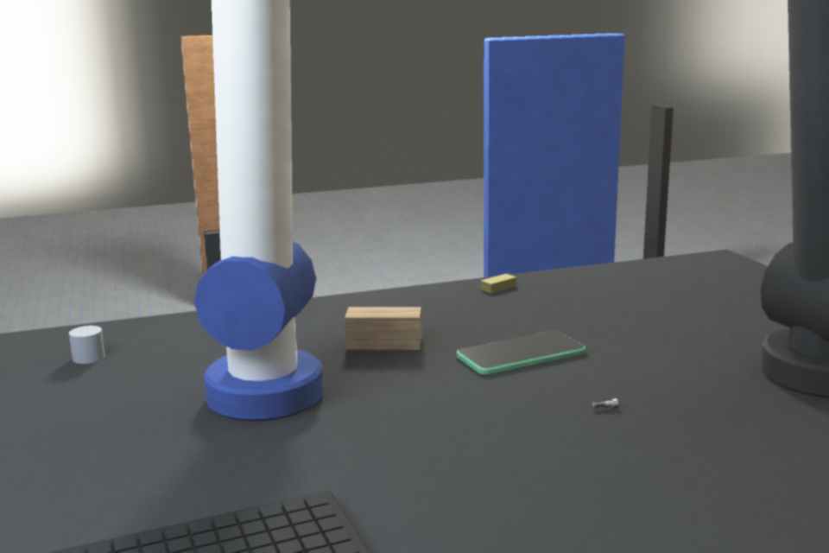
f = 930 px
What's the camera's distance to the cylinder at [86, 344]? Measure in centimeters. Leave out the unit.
109.4
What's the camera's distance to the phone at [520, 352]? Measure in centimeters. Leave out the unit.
108.4
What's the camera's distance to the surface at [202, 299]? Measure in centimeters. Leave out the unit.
92.2
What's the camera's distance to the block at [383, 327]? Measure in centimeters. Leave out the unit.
111.7
